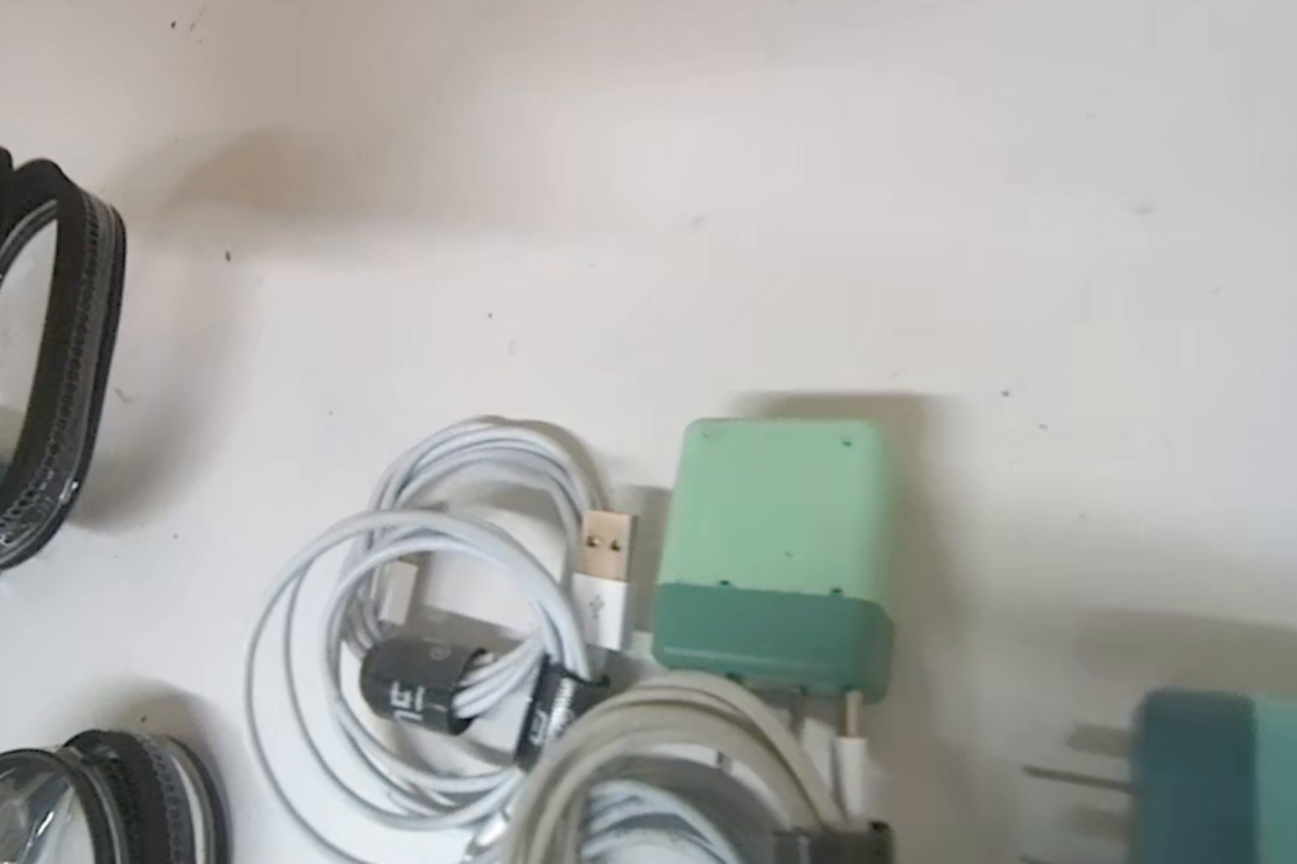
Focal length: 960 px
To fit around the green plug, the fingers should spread 4.0 cm.
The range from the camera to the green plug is 17.1 cm.
